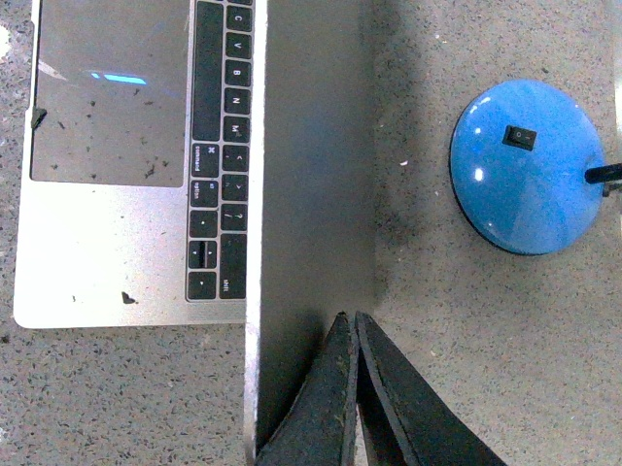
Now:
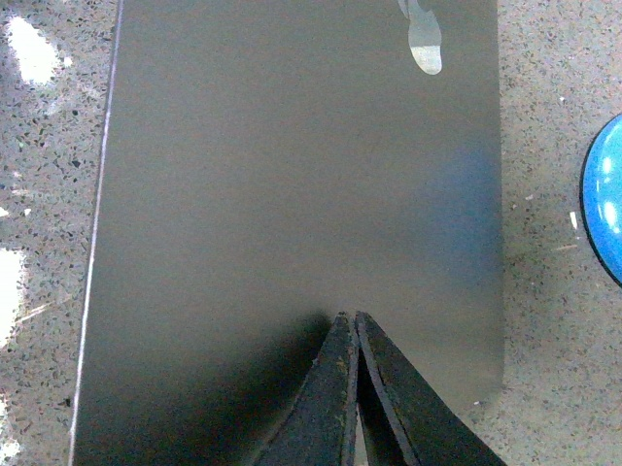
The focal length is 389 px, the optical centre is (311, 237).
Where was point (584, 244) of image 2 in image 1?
[451, 201]
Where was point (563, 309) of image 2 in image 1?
[432, 256]
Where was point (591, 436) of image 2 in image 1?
[452, 357]
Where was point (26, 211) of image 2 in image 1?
out of view
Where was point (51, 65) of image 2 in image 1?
out of view
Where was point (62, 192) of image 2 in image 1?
out of view
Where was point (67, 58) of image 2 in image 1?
out of view
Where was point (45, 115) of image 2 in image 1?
out of view
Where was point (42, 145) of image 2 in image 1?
out of view
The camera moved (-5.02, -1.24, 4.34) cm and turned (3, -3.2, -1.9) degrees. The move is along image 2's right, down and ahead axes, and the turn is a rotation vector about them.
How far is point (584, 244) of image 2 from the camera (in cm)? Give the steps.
In image 1: (451, 201)
Lens distortion: small
Corrected for the turn = (451, 201) rotated by (-3, 3.2, 1.9) degrees = (476, 226)
Shift in x = 476 - 584 = -108 px
Pixels from centre = 476 - 311 = 165 px
Depth = (focal length × move right - pixels from centre × move ahead) / shift = (389 × (-5.02) - 165 × 4.34) / (-108) = (-1952.78 - 716.1) / (-108) = -2668.88 / (-108) = 24.7 cm
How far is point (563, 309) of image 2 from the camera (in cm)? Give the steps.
In image 1: (432, 256)
Lens distortion: small
Corrected for the turn = (432, 256) rotated by (-3, 3.2, 1.9) degrees = (456, 282)
Shift in x = 456 - 563 = -107 px
Pixels from centre = 456 - 311 = 145 px
Depth = (focal length × move right - pixels from centre × move ahead) / shift = (389 × (-5.02) - 145 × 4.34) / (-107) = (-1952.78 - 629.3) / (-107) = -2582.08 / (-107) = 24.1 cm
